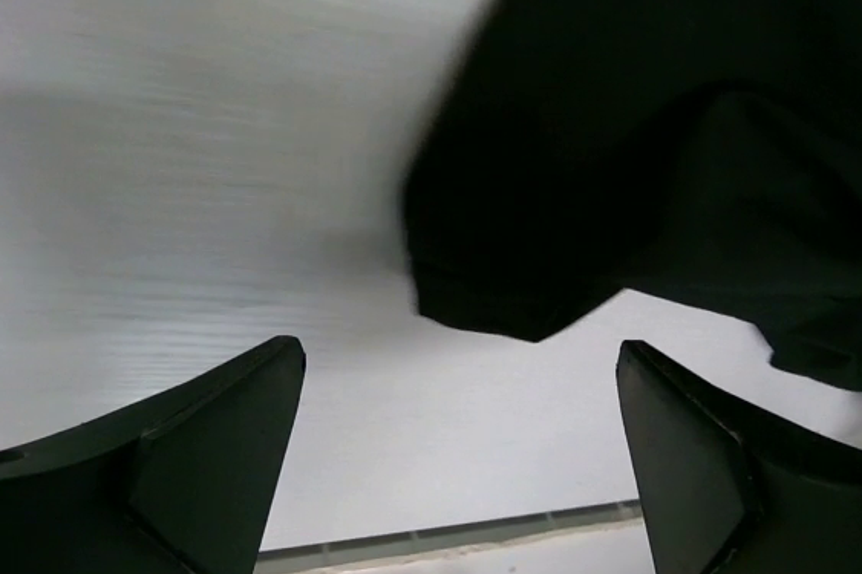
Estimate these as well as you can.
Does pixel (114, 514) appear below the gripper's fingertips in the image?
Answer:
yes
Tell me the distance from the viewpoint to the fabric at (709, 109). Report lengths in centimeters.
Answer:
15.0
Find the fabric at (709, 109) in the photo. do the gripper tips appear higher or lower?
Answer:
lower
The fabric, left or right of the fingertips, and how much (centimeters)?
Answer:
right 6.3
